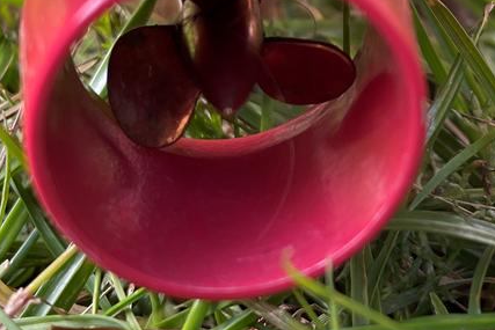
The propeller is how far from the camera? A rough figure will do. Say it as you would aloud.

nine inches

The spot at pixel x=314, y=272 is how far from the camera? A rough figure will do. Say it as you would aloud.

eight inches

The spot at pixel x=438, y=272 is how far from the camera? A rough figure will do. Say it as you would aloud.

nine inches

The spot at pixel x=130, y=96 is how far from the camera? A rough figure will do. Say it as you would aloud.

nine inches

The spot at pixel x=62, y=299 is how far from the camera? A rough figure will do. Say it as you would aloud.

nine inches

